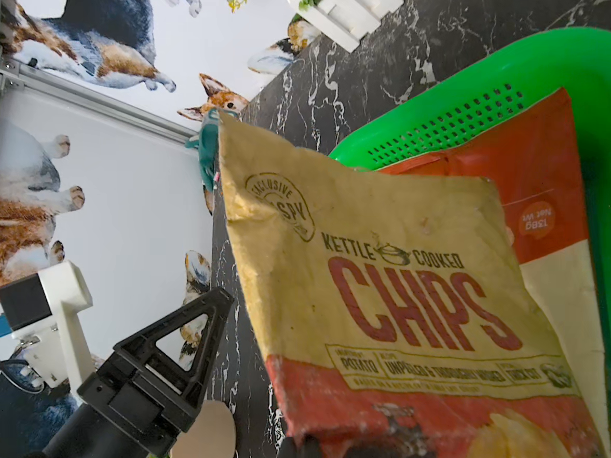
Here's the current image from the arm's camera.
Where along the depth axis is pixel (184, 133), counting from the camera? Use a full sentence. Measured from the camera, pixel (184, 133) is 86.9 centimetres away.
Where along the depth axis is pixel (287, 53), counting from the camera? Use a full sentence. Measured from the camera, pixel (287, 53) is 68.6 centimetres away.
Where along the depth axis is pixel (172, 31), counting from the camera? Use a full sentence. Measured from the camera, pixel (172, 31) is 63.2 centimetres away.
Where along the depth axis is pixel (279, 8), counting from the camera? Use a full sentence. Measured from the camera, pixel (279, 8) is 60.0 centimetres away.
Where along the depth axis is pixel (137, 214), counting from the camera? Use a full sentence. Measured from the camera, pixel (137, 214) is 76.7 centimetres away.
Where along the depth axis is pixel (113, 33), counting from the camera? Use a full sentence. Measured from the camera, pixel (113, 33) is 62.4 centimetres away.
